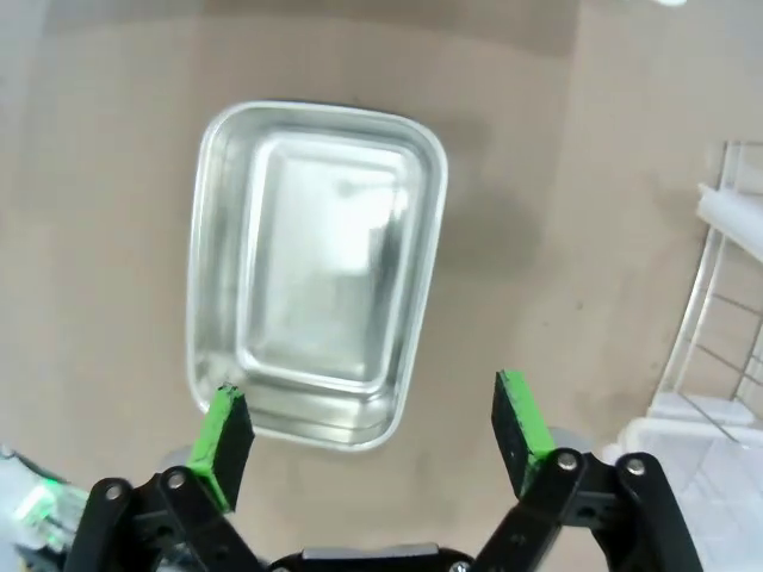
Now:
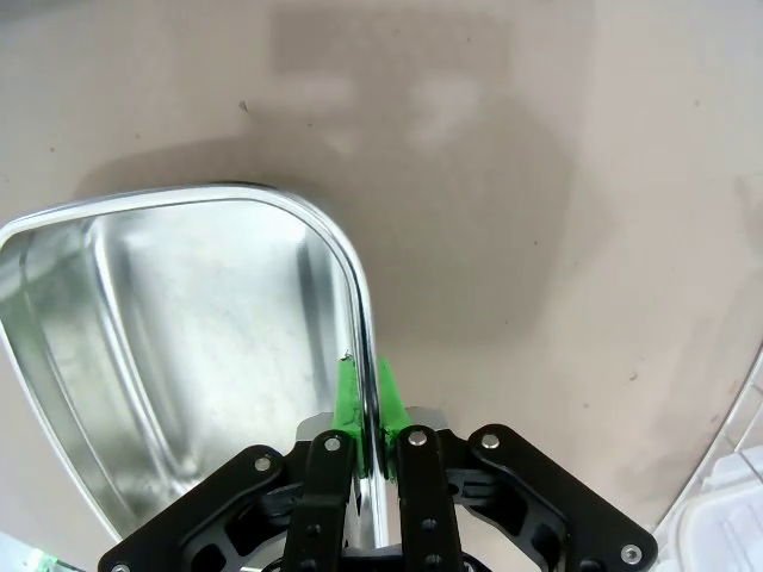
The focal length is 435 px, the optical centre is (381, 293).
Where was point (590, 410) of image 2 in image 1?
[550, 330]
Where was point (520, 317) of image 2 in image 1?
[499, 247]
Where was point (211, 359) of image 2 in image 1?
[298, 255]
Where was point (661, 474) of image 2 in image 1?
[614, 412]
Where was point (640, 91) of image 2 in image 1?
[576, 116]
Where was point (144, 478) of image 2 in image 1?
[211, 358]
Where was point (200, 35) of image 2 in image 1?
[334, 59]
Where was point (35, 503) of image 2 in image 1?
[76, 407]
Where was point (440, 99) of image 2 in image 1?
[460, 113]
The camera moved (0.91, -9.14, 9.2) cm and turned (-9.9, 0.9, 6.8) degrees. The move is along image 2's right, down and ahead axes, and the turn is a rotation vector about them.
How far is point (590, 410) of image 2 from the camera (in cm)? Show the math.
Same point in image 1: (550, 330)
Lens distortion: too large to triangulate
Depth by eye ≈ 18.3 cm
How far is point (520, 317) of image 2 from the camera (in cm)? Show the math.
Same point in image 1: (499, 247)
Lens distortion: small
Without the rotation = (499, 247) rotated by (9.9, -0.9, -6.8) degrees = (485, 155)
Disparity in y = 155 − 317 = -162 px
Pixels from centre = 155 − 293 = -138 px
Depth = (focal length × move down − pixels from centre × move ahead) ÷ disparity = (435 × (-9.14) − (-138) × 9.2) ÷ (-162) = (-3975.9 − (-1269.6)) ÷ (-162) = -2706.3 ÷ (-162) = 16.7 cm
